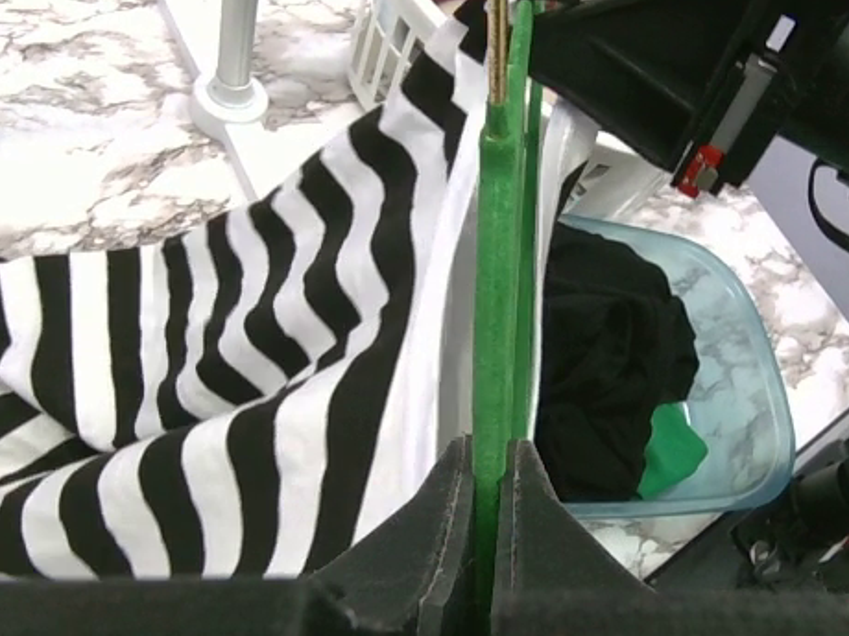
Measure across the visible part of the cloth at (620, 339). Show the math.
True span ~ 19.9 cm
Edge pixels: (611, 499), (626, 245)
Apparent span = sqrt((626 - 611)**2 + (499 - 245)**2) = 254 px
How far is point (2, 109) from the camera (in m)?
0.507
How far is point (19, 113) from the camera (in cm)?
51.1
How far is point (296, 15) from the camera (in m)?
0.676
